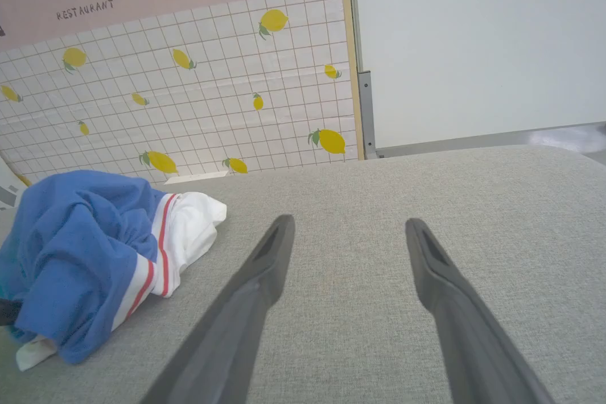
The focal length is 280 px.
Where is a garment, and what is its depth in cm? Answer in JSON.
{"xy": [104, 240], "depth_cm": 19.7}
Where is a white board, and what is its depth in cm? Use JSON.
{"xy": [489, 63], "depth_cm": 95.0}
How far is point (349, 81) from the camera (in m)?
0.813
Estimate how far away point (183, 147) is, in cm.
92.4
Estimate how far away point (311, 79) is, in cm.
81.0
